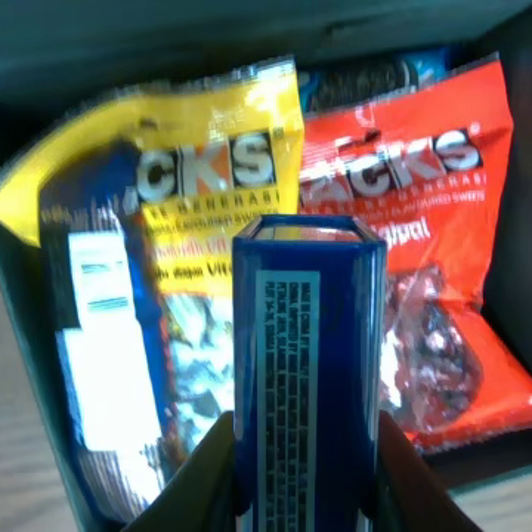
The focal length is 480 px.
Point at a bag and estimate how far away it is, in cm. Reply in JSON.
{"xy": [407, 154], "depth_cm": 18.7}
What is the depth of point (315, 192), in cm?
18.5
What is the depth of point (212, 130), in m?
0.17
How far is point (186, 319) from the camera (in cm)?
16.4
